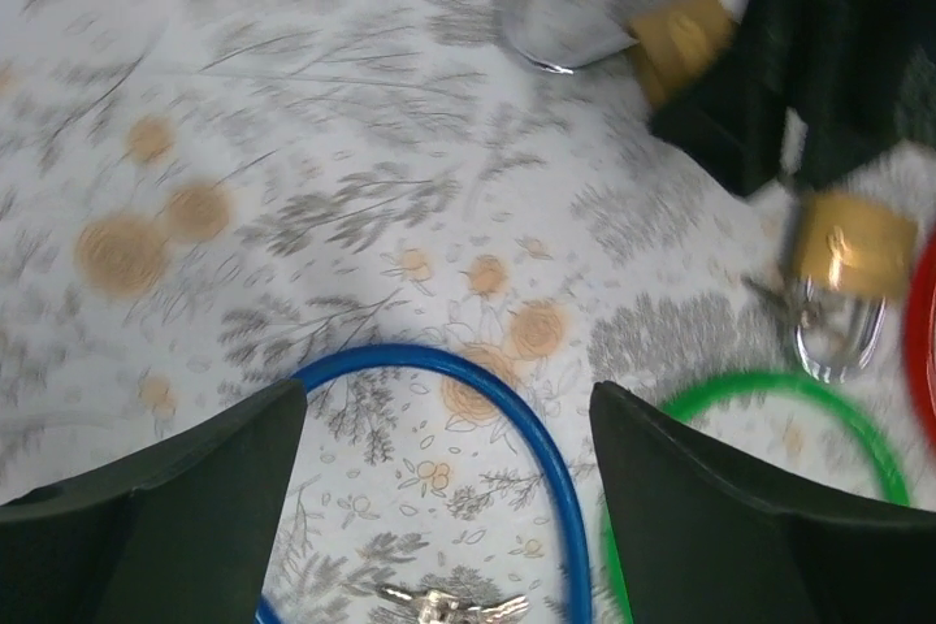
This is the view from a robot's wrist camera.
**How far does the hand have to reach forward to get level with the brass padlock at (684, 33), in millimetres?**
190

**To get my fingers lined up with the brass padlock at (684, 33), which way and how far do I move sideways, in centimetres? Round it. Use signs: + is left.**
-11

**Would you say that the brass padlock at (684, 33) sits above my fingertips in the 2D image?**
yes

